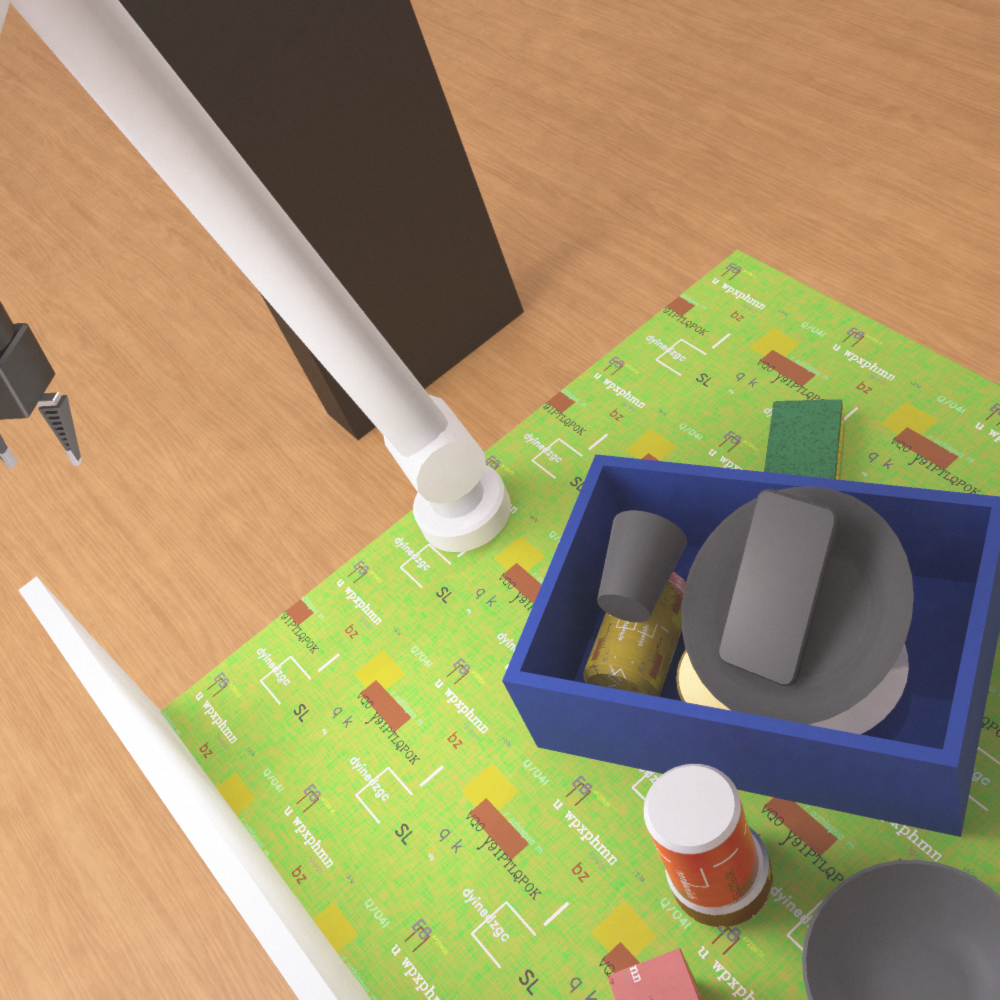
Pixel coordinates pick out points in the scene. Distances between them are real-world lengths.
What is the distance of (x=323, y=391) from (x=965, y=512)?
148.1 centimetres

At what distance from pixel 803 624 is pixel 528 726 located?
0.272m

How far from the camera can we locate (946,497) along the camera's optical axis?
1.148 metres

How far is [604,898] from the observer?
1.134 m

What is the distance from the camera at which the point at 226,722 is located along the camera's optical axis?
1.369m

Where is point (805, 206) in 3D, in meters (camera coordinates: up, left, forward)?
(0.558, -0.581, 2.528)

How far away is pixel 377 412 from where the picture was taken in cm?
127.5

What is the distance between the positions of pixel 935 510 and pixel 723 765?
28.9cm

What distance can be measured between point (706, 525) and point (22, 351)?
2.119ft

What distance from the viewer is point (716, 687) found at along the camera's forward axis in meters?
1.144

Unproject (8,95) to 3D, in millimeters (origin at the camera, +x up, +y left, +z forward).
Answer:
(1148, 1395, 3775)

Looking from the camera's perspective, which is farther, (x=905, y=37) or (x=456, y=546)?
(x=905, y=37)

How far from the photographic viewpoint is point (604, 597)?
1187mm

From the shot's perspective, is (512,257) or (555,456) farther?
(512,257)

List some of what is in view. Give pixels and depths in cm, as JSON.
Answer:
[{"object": "cup", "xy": [638, 564], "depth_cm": 118.2}, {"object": "sponge", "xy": [805, 438], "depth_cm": 135.5}]

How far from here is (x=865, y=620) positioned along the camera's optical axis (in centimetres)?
110.2

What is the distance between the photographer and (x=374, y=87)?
6.914 feet

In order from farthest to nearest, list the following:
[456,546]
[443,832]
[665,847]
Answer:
[456,546]
[443,832]
[665,847]
